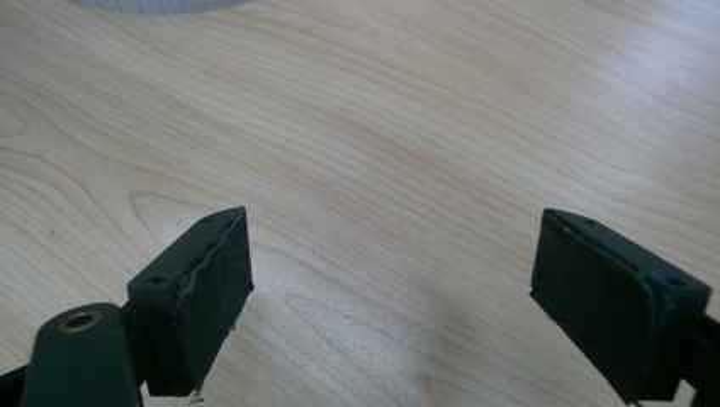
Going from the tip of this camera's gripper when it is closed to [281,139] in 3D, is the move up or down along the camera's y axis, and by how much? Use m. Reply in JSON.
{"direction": "up", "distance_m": 0.033}

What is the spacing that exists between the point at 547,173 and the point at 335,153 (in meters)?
0.093

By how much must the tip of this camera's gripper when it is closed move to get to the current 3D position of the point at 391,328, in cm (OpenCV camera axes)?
(0.2, 3.4, 0.7)

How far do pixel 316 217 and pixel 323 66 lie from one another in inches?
3.22

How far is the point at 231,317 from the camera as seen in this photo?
89 millimetres

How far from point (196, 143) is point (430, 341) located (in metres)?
0.114

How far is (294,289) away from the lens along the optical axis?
0.122 meters

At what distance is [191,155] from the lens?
142 mm

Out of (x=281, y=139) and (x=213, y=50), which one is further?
(x=213, y=50)

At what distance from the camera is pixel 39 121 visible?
141mm

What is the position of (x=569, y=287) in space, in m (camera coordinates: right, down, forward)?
(0.046, 0.018, 0.080)

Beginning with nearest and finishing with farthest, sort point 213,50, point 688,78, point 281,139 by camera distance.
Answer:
point 281,139 → point 213,50 → point 688,78

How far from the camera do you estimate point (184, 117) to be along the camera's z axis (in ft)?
0.495

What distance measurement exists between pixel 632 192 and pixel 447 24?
128 millimetres

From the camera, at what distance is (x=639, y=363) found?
0.064 m

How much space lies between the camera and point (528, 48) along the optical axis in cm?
20.6

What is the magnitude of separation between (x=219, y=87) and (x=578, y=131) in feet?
0.553

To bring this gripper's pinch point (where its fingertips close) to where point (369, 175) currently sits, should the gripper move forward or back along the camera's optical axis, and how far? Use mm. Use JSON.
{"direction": "forward", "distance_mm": 36}

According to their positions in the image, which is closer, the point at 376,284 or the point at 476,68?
the point at 376,284

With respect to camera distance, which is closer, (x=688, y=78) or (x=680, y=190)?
(x=680, y=190)

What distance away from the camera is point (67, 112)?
0.145m

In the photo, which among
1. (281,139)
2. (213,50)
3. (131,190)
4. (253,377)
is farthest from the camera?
(213,50)

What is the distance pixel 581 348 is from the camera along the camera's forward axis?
0.078 metres

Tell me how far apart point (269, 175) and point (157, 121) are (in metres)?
0.052

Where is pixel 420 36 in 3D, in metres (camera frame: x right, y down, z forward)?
(0.033, -0.090, 0.199)

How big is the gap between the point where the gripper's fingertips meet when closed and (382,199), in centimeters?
3.2

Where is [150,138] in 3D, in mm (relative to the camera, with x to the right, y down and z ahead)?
(-82, -25, 144)
